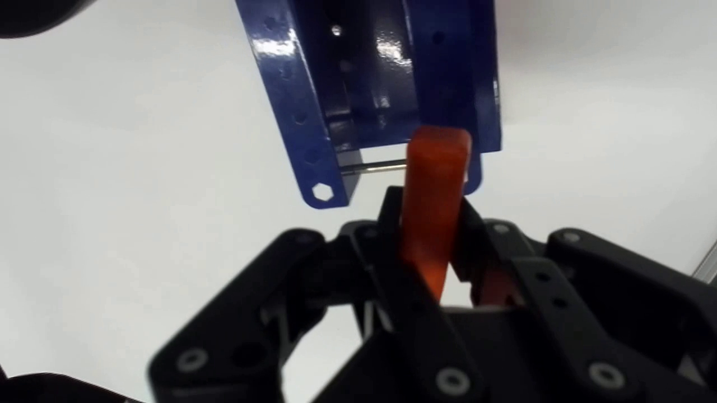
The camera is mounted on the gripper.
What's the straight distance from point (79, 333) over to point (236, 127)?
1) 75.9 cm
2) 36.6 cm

2) 36.6 cm

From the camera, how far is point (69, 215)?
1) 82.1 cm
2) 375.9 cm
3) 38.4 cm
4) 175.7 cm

3) 38.4 cm

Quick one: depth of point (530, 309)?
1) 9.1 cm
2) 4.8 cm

1) 9.1 cm

